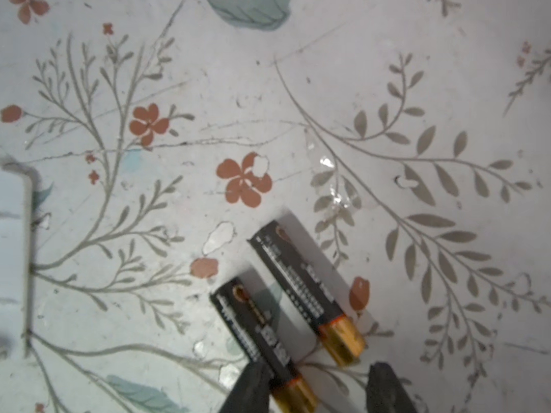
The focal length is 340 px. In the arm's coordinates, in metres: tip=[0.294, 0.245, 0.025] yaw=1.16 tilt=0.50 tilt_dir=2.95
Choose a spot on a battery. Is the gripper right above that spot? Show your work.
Battery: at (293, 273)
Spot straight below the gripper: (319, 363)
Error right in the picture ~ -0.006 m
Error up in the picture ~ 0.027 m
Picture right, in the arm's axes = (cos(yaw), sin(yaw)) = (cos(1.16), sin(1.16)) = (0.399, 0.917)
Picture up, in the arm's axes = (-sin(yaw), cos(yaw)) = (-0.917, 0.399)
Move = error right * picture right + error up * picture up = -0.006 * (0.399, 0.917) + 0.027 * (-0.917, 0.399) = (-0.027, 0.005) m
Goal = tip + move = (0.294, 0.245) + (-0.027, 0.005) = (0.267, 0.250) m
Distance to move = sqrt((-0.027)**2 + 0.005**2) = 0.027 m
Lined up (within 0.02 m)? 0.027 >= 0.02, so no
